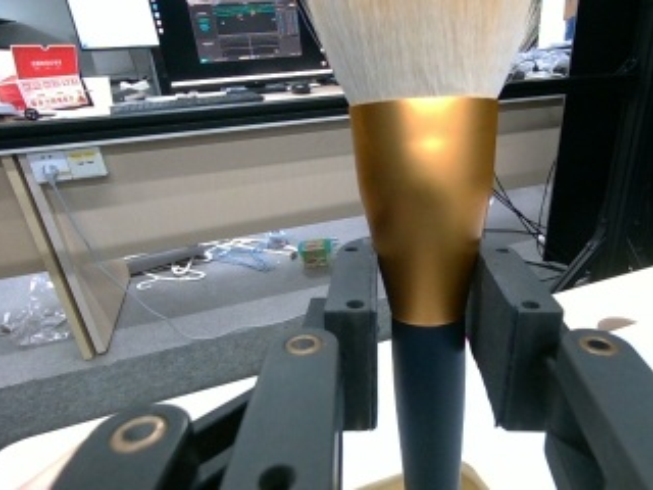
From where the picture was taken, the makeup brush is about 3 in away.
